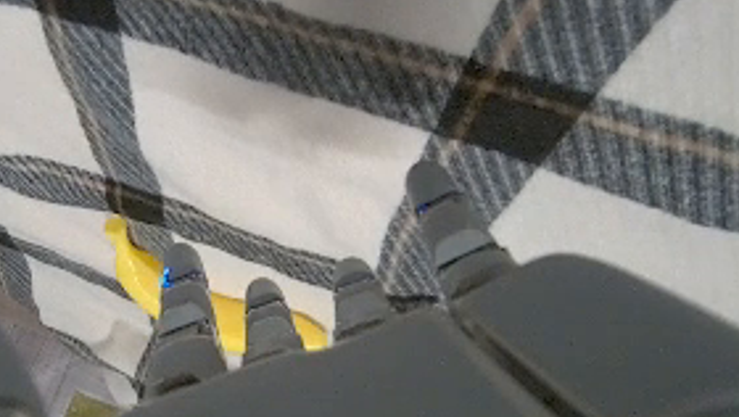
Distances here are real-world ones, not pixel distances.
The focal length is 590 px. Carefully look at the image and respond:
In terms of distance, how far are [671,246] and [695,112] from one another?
0.227 ft

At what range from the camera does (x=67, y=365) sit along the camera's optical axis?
76.3cm

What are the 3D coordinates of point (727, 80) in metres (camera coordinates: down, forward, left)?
(-0.030, 0.189, -0.088)

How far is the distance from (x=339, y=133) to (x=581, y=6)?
0.095m

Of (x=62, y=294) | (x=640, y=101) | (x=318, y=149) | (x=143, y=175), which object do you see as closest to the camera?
(x=640, y=101)

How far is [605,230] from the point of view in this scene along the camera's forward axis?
25.5 centimetres

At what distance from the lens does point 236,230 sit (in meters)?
0.340

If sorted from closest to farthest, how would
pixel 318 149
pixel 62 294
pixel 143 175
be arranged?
pixel 318 149, pixel 143 175, pixel 62 294

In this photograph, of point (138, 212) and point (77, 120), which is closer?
point (77, 120)

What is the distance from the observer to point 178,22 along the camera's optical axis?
8.27 inches

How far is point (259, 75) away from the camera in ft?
0.740

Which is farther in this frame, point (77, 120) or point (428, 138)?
point (77, 120)

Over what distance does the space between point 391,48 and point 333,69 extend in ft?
0.077

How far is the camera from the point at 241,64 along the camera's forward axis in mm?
222

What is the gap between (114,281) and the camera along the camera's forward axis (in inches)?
18.60

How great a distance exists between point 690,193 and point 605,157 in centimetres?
2.8

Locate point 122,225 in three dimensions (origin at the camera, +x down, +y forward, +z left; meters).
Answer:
(0.010, 0.370, 0.166)

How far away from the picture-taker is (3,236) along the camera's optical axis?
46.3cm

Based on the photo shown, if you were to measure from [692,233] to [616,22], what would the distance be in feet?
0.312

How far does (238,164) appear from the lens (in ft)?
0.925

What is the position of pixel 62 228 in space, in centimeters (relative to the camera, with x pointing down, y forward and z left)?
(1.3, 40.3, 23.2)

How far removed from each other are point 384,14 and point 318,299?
0.232 metres
